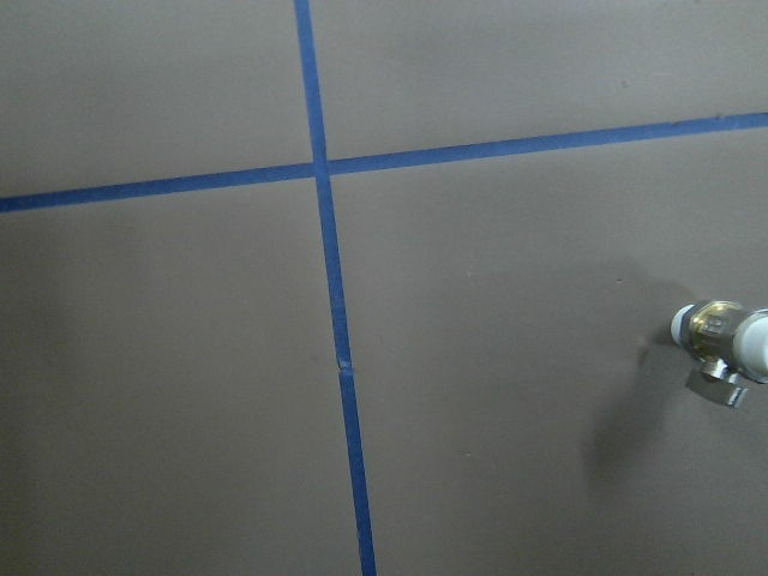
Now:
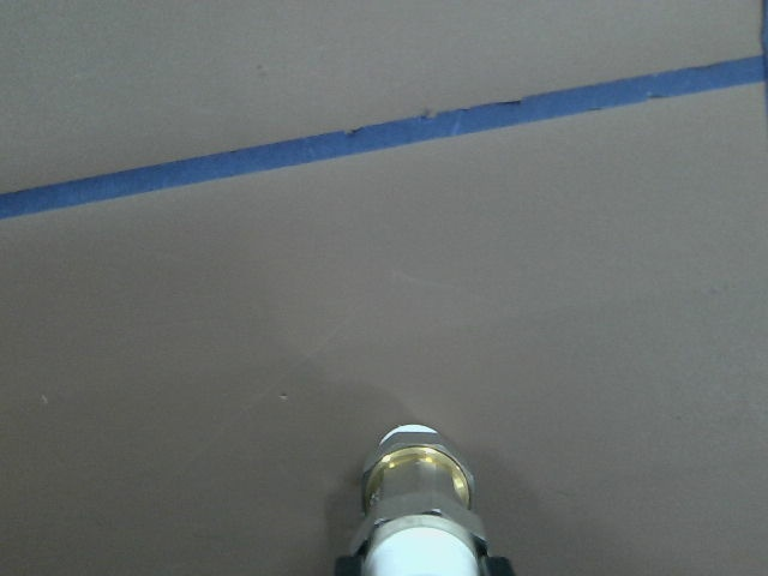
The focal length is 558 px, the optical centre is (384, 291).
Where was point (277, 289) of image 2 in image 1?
[621, 214]
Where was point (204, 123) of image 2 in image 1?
[588, 112]
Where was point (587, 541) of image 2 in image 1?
out of view
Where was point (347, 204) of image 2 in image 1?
[668, 166]
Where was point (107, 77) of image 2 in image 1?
[533, 81]
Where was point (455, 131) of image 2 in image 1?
[735, 127]
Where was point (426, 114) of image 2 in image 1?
[718, 116]
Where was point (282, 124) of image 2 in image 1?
[634, 116]
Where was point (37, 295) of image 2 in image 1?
[473, 209]
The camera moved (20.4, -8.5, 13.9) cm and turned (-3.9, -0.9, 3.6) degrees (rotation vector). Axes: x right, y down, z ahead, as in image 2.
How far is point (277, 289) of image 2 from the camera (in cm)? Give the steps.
Match in image 1: (621, 214)
Lens distortion: small
Corrected for the turn = (621, 214) rotated by (3.9, 0.9, -3.6) degrees = (628, 159)
Parallax in x = 628 - 277 = 351 px
Pixels from centre = 628 - 384 = 244 px
Depth = (focal length * move right - pixels from centre * move ahead) / parallax = (558 * 20.4 - 244 * 13.9) / 351 = (11383.2 - 3391.6) / 351 = 7991.6 / 351 = 22.8 cm
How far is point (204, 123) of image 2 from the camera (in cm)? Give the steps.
Match in image 1: (588, 112)
Lens distortion: small
Corrected for the turn = (588, 112) rotated by (3.9, 0.9, -3.6) degrees = (590, 55)
Parallax in x = 590 - 204 = 386 px
Pixels from centre = 590 - 384 = 206 px
Depth = (focal length * move right - pixels from centre * move ahead) / parallax = (558 * 20.4 - 206 * 13.9) / 386 = (11383.2 - 2863.4) / 386 = 8519.8 / 386 = 22.1 cm
